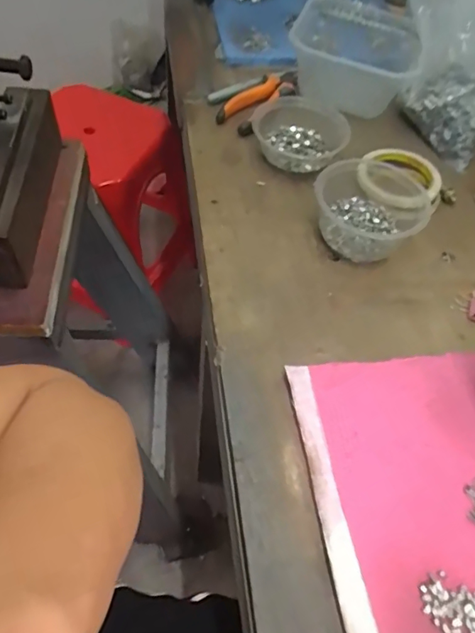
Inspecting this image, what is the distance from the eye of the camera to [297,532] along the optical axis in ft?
1.20

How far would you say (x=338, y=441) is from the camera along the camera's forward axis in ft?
1.32

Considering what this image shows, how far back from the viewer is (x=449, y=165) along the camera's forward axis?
2.074 feet

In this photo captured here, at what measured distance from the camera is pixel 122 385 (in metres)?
1.16

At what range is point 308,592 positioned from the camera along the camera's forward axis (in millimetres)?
347

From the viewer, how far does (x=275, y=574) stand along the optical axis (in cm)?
35.4

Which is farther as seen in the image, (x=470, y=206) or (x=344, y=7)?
(x=344, y=7)

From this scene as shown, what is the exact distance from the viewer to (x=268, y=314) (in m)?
0.48

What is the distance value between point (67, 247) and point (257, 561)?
0.38 meters

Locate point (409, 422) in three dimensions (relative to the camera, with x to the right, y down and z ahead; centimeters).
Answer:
(14.5, 9.0, 41.7)

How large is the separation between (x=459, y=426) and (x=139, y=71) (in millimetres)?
1500

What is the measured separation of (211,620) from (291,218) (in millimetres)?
440

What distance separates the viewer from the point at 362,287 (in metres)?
0.50

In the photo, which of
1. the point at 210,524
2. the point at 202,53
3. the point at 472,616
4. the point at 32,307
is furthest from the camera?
the point at 210,524

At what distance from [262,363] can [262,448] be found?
0.266 feet

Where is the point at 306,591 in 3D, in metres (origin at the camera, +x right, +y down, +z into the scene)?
(0.048, 0.193, 0.347)

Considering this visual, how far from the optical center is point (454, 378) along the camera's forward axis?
17.57 inches

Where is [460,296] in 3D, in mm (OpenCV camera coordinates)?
(228, -21, 507)

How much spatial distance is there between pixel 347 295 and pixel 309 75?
12.40 inches

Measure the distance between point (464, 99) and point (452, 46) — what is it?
65 mm

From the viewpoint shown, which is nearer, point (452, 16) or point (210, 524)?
point (452, 16)

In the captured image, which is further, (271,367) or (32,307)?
(32,307)

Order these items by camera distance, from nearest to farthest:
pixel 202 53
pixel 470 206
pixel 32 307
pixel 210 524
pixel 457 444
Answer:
pixel 457 444, pixel 32 307, pixel 470 206, pixel 202 53, pixel 210 524
